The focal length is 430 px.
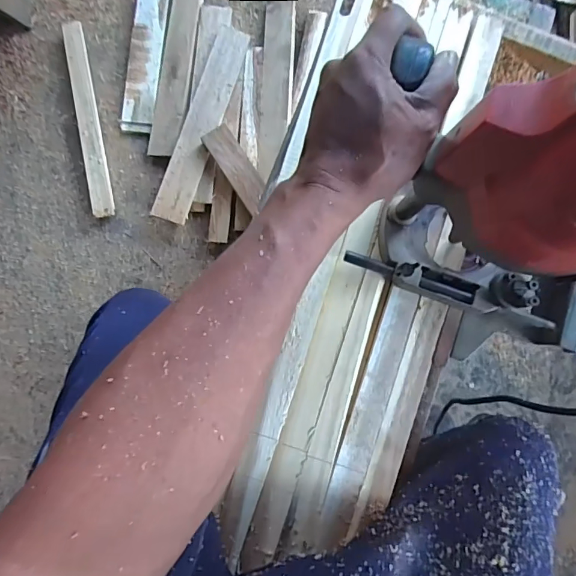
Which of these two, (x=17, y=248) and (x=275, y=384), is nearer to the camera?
(x=275, y=384)

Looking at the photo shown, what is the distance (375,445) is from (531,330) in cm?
19.6

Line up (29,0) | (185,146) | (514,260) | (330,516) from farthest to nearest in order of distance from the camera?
(29,0)
(185,146)
(330,516)
(514,260)

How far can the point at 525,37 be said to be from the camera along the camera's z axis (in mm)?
507

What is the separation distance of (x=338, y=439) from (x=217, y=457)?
9.60 inches

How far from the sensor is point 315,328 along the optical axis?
0.43m

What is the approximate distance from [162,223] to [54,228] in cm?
25.0

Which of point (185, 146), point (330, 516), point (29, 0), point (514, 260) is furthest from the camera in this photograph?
point (29, 0)

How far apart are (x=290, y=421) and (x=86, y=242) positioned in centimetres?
75.9

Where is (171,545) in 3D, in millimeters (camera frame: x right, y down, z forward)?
(-54, 119, 198)

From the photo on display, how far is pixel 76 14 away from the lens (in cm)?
106.4

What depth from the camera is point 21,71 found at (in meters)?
1.03

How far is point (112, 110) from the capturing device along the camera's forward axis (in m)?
1.04

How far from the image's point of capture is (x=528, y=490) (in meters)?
0.43

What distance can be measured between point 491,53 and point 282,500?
0.52 metres

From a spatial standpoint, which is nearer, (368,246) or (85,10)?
(368,246)

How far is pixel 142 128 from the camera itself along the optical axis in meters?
1.01

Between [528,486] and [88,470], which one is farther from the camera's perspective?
[528,486]

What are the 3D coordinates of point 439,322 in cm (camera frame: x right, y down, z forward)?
(15.5, 3.5, 43.9)

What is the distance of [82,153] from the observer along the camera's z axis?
987 millimetres

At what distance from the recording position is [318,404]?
0.42 meters

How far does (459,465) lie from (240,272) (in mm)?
368

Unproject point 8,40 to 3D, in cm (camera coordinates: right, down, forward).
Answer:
(-68.4, -60.4, 105.0)
